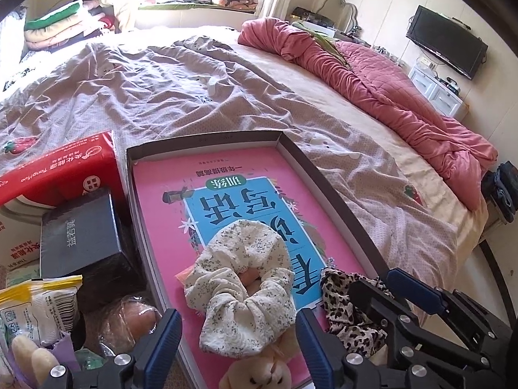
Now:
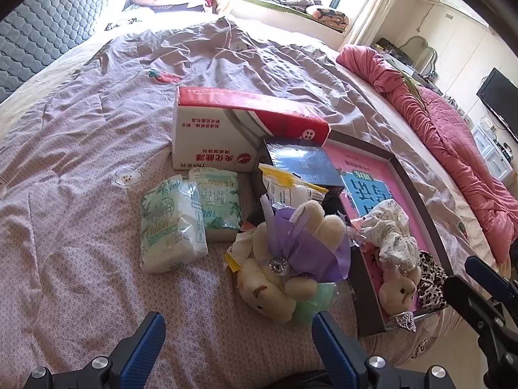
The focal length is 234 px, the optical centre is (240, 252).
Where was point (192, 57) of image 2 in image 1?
[52, 106]
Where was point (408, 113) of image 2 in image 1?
[325, 72]
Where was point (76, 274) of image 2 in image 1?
out of view
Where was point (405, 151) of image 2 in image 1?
[313, 117]
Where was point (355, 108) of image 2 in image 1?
[234, 89]
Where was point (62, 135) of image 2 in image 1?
out of view
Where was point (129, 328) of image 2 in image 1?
out of view
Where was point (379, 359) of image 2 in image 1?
on the gripper
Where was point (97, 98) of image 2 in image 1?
out of view
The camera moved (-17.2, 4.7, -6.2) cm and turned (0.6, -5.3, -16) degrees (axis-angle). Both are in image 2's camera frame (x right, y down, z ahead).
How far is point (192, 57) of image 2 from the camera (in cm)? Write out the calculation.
Same point in image 1: (52, 106)
Lens distortion: too large to triangulate
Depth by eye ≈ 41.8 cm
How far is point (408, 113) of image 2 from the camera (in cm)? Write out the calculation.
Same point in image 1: (325, 72)
Lens distortion: too large to triangulate
Depth by eye ≈ 67.0 cm
